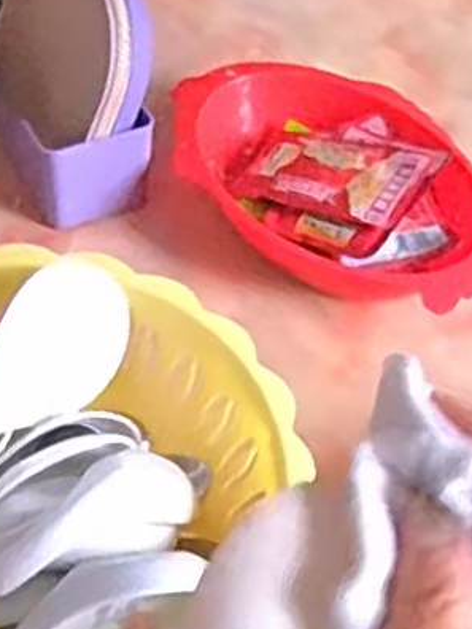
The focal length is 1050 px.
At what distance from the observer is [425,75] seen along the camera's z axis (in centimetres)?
73.5

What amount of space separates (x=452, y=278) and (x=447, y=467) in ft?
1.016

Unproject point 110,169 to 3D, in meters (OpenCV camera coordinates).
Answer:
(-0.070, -0.081, 0.589)

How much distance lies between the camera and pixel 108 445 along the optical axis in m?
0.456

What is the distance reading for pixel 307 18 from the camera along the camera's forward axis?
77.0 cm

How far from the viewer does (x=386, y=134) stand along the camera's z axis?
629 mm

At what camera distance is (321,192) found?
583mm

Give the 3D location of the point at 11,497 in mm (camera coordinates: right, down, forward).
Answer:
(-93, 76, 432)

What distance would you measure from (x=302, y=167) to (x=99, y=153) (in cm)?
11.6

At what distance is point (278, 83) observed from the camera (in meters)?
0.636

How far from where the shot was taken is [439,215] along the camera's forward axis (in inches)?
23.29

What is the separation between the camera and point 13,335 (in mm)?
451

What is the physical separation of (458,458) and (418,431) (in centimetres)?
1.2

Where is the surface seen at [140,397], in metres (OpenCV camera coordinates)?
(-0.046, 0.040, 0.504)

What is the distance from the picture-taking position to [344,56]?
29.34 inches

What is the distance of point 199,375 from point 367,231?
0.138 metres
